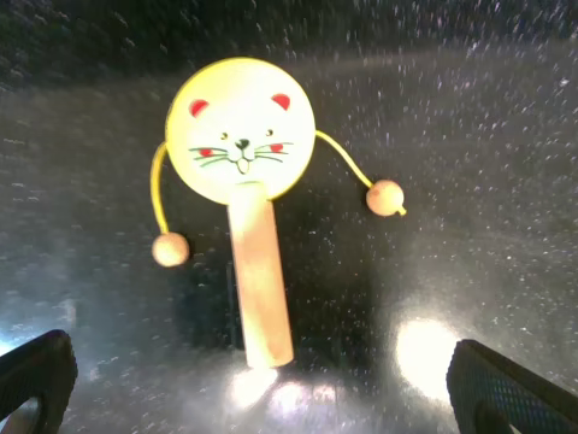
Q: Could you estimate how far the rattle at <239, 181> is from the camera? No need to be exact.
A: 0.12m.
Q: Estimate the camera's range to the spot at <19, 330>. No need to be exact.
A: 0.14m.
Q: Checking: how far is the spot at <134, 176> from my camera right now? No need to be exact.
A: 0.15m.
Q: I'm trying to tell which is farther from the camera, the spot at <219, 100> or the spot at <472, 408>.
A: The spot at <219, 100>.
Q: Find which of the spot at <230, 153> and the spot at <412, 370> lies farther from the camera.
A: The spot at <412, 370>.
